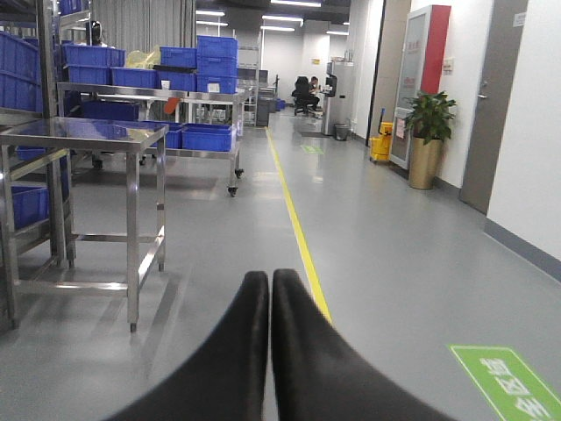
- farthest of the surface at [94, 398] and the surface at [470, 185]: the surface at [470, 185]
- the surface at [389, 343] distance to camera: 6 feet
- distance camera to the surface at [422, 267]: 9 feet
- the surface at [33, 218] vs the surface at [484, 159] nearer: the surface at [33, 218]
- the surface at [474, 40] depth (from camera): 14 feet
